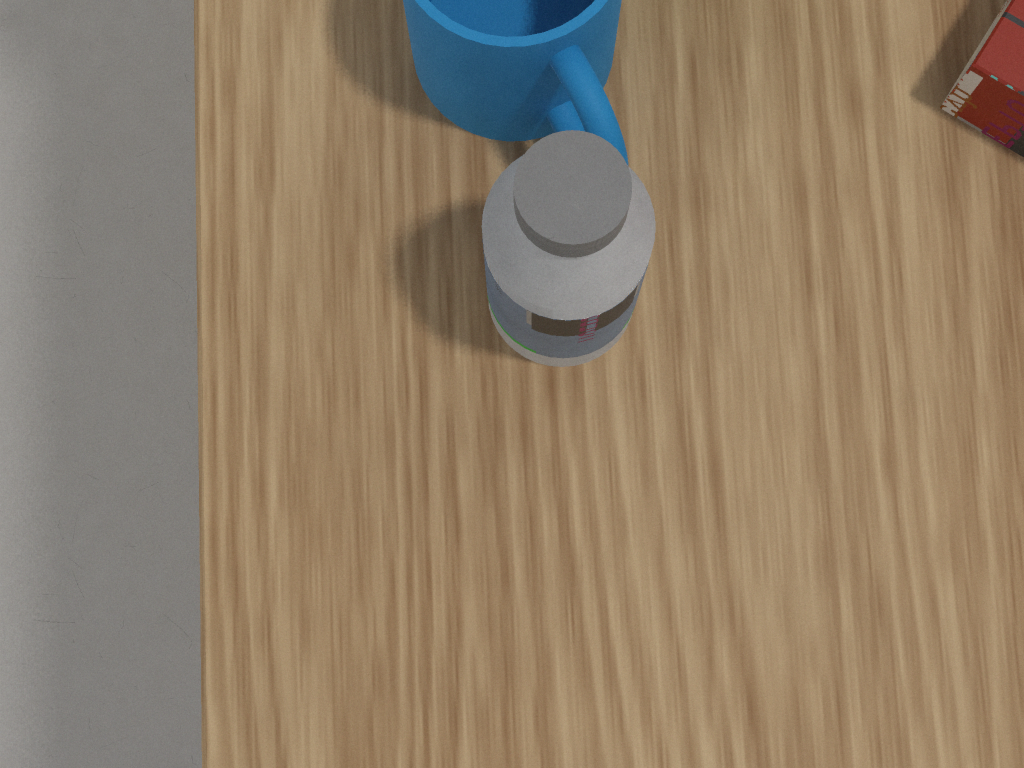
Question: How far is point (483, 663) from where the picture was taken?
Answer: about 496 millimetres

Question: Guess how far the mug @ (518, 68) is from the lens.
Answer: about 463 millimetres

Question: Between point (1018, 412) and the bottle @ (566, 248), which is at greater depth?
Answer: point (1018, 412)

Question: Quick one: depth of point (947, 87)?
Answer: about 529 millimetres

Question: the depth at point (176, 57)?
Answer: about 1334 millimetres

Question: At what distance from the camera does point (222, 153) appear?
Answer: about 526 millimetres

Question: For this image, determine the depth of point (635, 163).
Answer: about 525 millimetres

